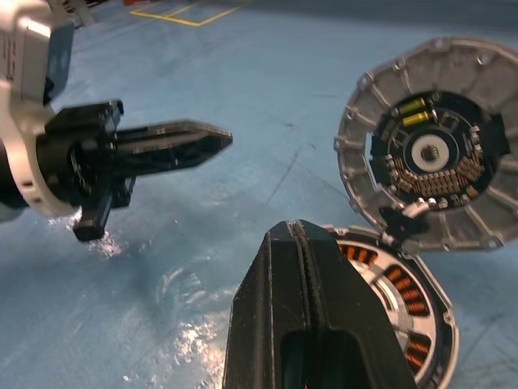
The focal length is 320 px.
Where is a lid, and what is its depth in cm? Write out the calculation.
Position in the image: (426, 139)
Edge pixels: (426, 43), (426, 250)
Apparent span = 250 − 43 = 207 px
True span ≈ 9.0 cm
Depth = focal length × true span ÷ apparent span = 320 × 9.0 ÷ 207 = 13.9 cm
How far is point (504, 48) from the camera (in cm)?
11.1
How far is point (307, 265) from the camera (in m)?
0.073
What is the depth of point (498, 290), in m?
0.171
